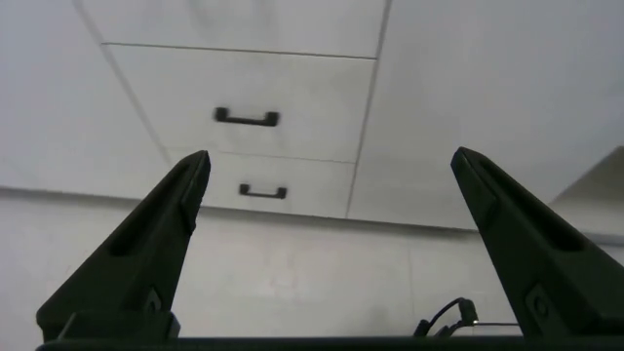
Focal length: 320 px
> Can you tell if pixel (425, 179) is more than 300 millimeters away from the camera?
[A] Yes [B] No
A
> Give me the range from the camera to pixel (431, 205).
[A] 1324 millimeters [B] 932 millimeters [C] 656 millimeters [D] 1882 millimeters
C
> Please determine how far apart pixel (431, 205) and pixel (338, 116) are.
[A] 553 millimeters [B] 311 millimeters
B
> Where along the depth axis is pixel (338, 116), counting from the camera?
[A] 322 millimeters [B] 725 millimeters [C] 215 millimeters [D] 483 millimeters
D
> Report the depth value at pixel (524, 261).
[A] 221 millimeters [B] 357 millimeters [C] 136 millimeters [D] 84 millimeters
D
